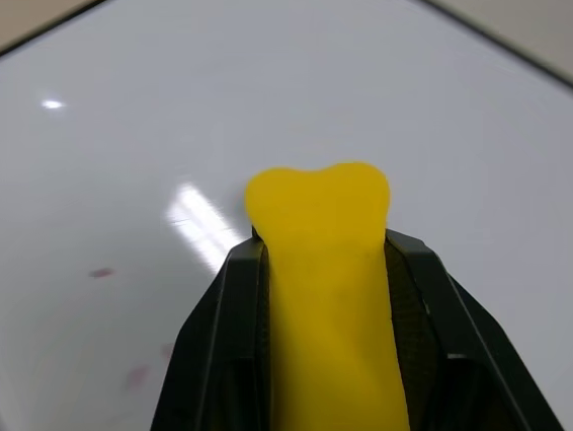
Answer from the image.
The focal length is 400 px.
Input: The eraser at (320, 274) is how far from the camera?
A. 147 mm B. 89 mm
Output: B. 89 mm
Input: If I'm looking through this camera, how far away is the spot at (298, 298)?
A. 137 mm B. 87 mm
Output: B. 87 mm
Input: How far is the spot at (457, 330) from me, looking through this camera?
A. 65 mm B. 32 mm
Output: A. 65 mm
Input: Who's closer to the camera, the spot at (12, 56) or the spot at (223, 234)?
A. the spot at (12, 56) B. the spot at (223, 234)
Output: B. the spot at (223, 234)
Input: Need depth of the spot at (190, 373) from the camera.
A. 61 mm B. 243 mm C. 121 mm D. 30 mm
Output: A. 61 mm
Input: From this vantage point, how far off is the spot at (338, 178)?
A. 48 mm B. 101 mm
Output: B. 101 mm
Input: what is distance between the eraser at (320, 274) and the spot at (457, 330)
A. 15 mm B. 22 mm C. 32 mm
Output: C. 32 mm
